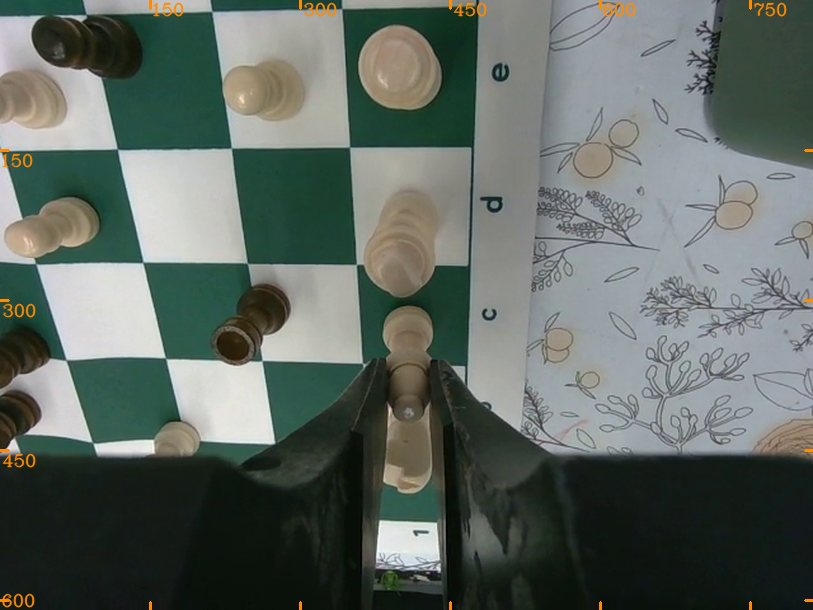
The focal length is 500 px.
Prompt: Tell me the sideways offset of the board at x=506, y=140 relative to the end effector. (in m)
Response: Roughly 0.03 m right.

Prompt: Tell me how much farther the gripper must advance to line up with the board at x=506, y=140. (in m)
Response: 0.05 m or so.

